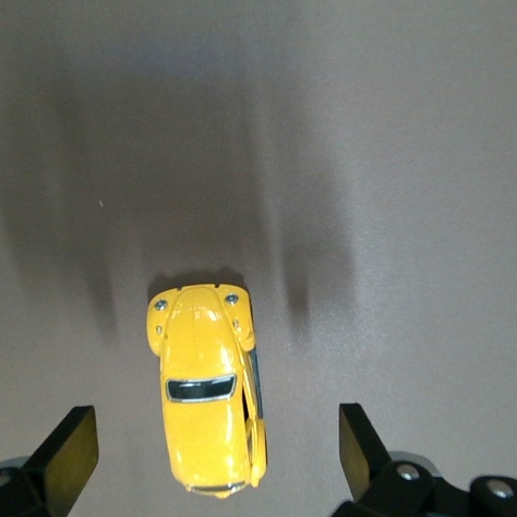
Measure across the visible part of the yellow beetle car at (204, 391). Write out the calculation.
Real size: about 3.8 cm
Edges: (161, 397), (259, 385)
Size in pixels = sqrt((259 - 161)^2 + (397 - 385)^2) = 99 px
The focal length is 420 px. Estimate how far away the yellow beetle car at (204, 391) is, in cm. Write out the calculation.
Distance from the camera = focal length * real size / size in pixels = 420 * 3.8 / 99 = 16.1 cm
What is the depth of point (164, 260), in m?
0.193
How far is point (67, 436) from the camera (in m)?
0.125
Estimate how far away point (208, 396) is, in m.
0.157
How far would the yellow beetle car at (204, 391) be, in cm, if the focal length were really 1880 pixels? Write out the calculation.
Distance from the camera = focal length * real size / size in pixels = 1880 * 3.8 / 99 = 72.2 cm
